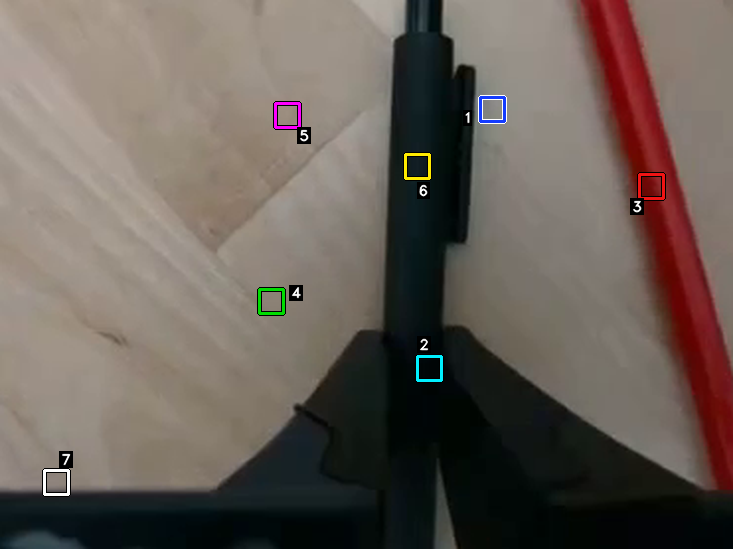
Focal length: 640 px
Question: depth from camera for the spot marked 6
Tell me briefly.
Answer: Around 98 millimetres.

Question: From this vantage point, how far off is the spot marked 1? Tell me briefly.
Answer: 111 millimetres from the camera.

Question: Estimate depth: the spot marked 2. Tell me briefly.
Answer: The spot marked 2 sits about 99 millimetres away.

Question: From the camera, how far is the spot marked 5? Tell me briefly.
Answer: 113 millimetres from the camera.

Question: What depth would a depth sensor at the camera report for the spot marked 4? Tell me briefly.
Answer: Depth: 114 millimetres.

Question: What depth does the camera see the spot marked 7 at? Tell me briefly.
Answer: Roughly 118 millimetres.

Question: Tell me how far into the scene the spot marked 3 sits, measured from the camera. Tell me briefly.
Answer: The camera is 103 millimetres from the spot marked 3.

